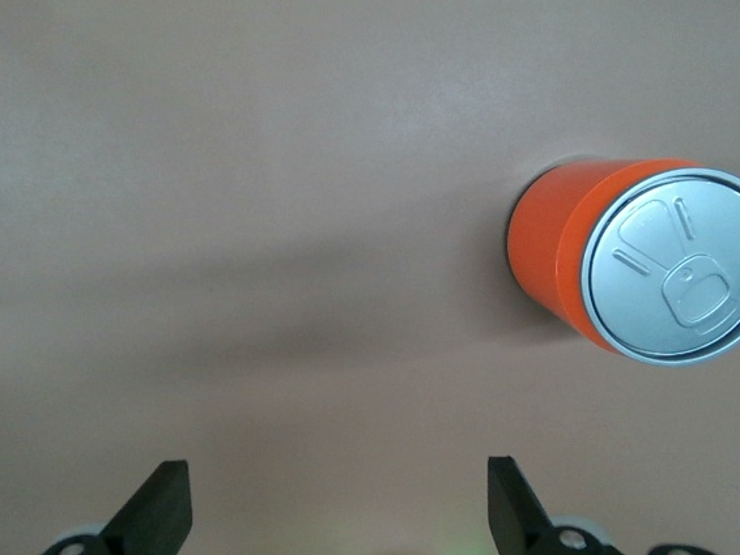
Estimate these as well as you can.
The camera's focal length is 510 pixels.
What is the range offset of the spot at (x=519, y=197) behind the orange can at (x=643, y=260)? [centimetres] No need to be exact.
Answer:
19
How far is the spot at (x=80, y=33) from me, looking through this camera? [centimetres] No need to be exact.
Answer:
56
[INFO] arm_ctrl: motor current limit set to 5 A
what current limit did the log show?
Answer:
5 A
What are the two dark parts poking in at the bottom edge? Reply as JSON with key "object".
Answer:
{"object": "gripper fingers"}
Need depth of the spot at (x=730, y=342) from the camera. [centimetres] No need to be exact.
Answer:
41
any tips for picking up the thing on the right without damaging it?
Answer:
Grip the sides gently, don't squeeze hard
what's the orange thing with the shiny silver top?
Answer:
It's a drink can, seen mostly from its top end.
